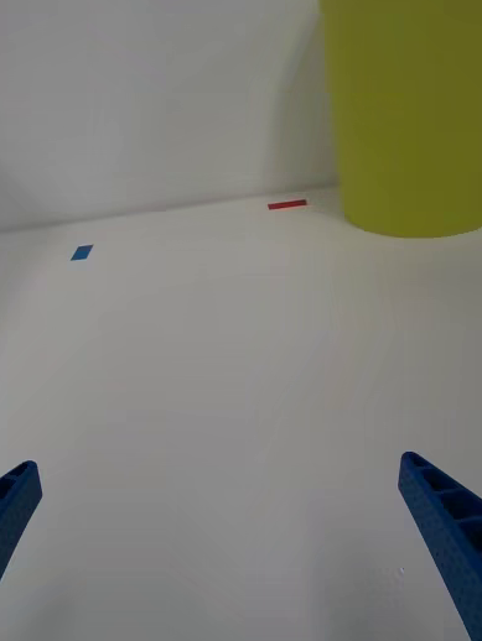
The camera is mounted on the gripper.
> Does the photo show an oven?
no
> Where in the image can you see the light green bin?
(421, 88)
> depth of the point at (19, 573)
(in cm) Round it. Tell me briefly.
Estimated at 23 cm.
